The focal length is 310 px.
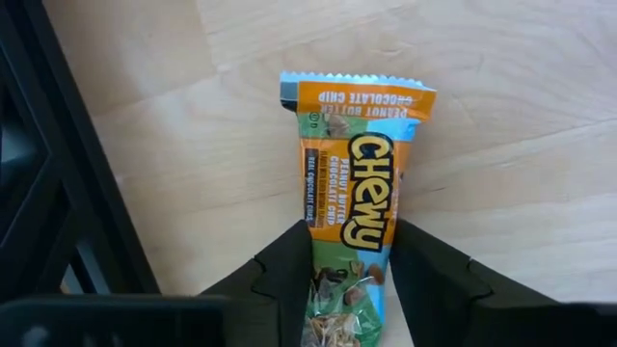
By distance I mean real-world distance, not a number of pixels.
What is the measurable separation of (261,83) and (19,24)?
0.08 meters

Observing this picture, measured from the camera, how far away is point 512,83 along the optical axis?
0.299 ft

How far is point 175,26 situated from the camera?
110mm

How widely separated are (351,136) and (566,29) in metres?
0.07

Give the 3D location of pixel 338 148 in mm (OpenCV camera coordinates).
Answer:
(7, -7, 83)

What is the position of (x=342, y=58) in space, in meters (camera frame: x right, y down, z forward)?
(0.010, -0.038, 0.100)

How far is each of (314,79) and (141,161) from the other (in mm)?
88

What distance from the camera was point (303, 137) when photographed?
8.5 centimetres

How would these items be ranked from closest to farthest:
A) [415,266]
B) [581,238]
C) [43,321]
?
1. [43,321]
2. [415,266]
3. [581,238]

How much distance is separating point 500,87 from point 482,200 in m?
0.04

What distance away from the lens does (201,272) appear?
0.444ft

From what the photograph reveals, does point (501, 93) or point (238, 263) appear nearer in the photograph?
point (501, 93)

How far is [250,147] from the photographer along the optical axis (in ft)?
0.38

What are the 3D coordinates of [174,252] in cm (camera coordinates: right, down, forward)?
(-6.0, 3.3, 13.6)

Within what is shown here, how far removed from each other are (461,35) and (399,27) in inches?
0.71

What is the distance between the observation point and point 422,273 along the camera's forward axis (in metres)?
0.07

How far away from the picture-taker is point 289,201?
4.59 inches

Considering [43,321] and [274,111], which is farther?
[274,111]

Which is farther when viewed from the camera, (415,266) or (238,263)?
(238,263)

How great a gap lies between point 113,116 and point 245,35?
0.215 ft

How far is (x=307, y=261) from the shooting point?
0.09 metres

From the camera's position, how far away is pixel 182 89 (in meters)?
0.12

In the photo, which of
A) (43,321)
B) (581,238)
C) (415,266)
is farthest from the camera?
(581,238)
